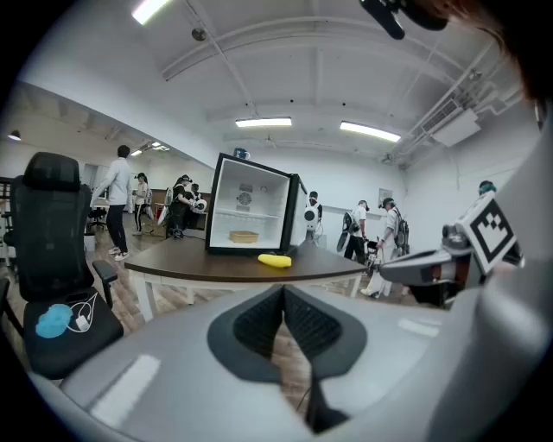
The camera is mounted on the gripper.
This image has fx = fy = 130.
Q: Say how far pixel (x=168, y=259) is from the point at (x=276, y=259).
A: 0.48 m
Q: Depth of the point at (x=276, y=259) from the viewer?
A: 0.60 m
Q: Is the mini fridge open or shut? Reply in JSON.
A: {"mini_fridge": "open"}
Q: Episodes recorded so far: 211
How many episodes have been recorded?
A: So far, 211 episodes have been recorded.
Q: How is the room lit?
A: It is brightly lit by long ceiling lights.
Q: does pixel (x=187, y=164) sit closer to the lens than pixel (x=168, y=259) does
Return a boolean.
A: false
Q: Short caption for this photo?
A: Gripper facing a table in a busy workspace
